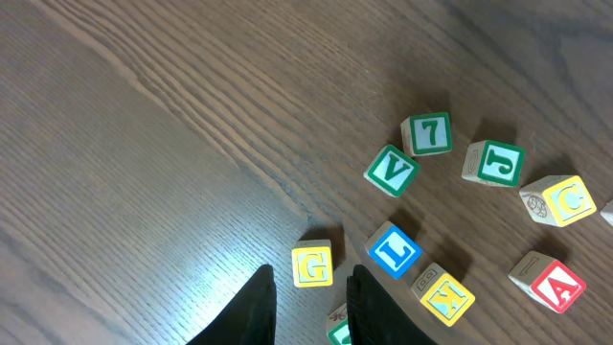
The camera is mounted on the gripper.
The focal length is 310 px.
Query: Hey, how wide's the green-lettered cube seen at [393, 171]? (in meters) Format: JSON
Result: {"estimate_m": 0.031}
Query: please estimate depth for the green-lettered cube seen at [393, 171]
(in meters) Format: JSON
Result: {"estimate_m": 0.236}
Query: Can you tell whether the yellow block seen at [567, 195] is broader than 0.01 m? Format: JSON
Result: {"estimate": true}
